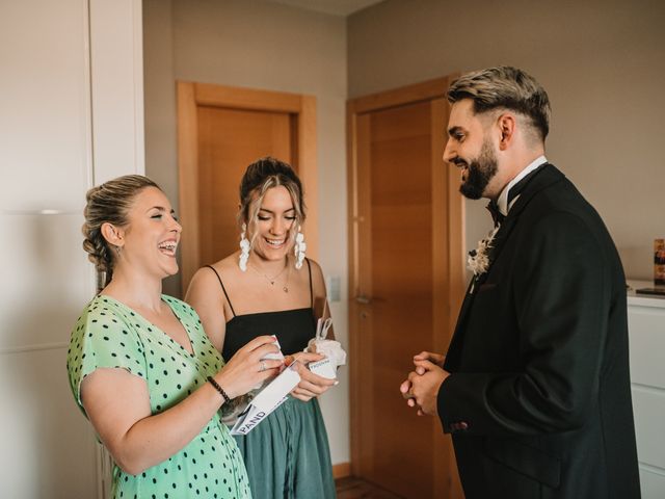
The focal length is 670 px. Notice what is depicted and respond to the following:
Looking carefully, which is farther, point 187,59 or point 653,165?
point 187,59

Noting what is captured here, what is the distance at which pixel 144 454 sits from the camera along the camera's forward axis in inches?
55.1

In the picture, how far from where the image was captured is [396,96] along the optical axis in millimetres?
3791

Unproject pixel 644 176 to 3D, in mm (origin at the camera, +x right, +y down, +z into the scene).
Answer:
(1208, -283, 2604)

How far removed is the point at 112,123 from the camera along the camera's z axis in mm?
2463

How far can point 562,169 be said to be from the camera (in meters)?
2.92

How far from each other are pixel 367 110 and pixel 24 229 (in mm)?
2237

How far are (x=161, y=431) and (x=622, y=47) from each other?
2.29 m

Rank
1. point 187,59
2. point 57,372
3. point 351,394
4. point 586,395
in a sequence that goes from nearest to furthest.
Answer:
point 586,395
point 57,372
point 187,59
point 351,394

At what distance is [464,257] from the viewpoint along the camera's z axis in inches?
135

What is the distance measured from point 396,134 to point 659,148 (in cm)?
159

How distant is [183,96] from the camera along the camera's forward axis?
11.5 feet

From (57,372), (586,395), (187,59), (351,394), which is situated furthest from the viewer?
(351,394)

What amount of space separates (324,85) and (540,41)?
1456 mm

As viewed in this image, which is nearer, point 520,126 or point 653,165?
point 520,126

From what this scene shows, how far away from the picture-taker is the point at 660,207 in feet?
8.38

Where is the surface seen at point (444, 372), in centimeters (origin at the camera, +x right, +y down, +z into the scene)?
(28, 31, 167)

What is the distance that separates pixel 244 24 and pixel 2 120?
1.79 metres

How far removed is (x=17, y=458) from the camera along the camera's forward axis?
7.60ft

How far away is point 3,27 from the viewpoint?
7.48 ft

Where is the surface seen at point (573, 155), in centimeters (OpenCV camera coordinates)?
(103, -40, 288)

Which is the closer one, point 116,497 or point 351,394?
point 116,497

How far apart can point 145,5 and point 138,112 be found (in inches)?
41.0
